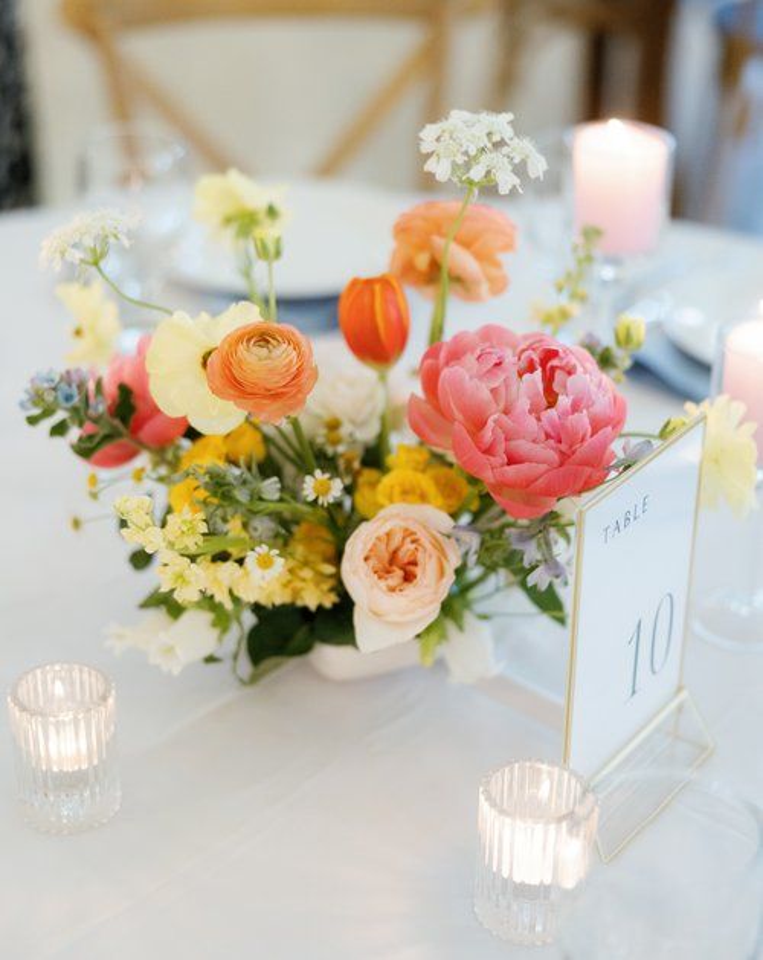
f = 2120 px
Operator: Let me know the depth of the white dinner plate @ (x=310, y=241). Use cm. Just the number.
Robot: 163.7
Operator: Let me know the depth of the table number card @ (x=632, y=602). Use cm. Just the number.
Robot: 101.3
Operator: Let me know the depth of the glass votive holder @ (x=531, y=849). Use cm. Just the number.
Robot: 94.4
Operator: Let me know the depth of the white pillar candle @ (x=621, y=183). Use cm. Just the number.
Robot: 136.7
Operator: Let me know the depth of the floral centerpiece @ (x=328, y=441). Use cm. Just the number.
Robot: 107.1
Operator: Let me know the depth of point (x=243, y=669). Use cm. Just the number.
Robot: 114.0
